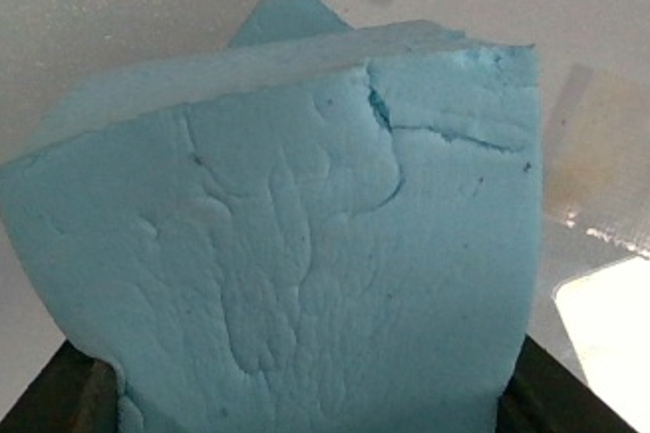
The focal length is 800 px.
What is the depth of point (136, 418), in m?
0.085
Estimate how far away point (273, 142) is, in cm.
7.8
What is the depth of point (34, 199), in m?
0.081
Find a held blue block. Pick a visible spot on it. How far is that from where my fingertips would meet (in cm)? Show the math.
Where the fingertips would meet: pixel (280, 319), depth ≈ 10.2 cm
Held blue block: pixel (303, 283), depth ≈ 8.2 cm
Ahead = object depth - fingertip depth = 8.2 - 10.2 = -2.0 cm
Right of the fingertips ≈ 0.1 cm
Down from the fingertips ≈ -0.8 cm
Straight-line distance = √(ahead² + right² + down²) = √((-2.0)² + 0.1² + (-0.8)²) = 2.2 cm
